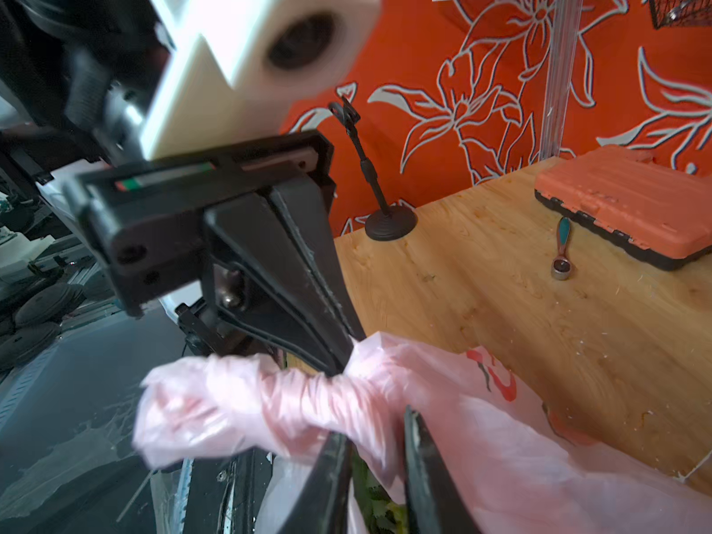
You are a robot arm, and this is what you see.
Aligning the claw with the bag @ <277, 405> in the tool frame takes 1.4 inches left and 0.1 inches up.
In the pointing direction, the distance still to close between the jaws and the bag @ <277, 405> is 0.3 inches.
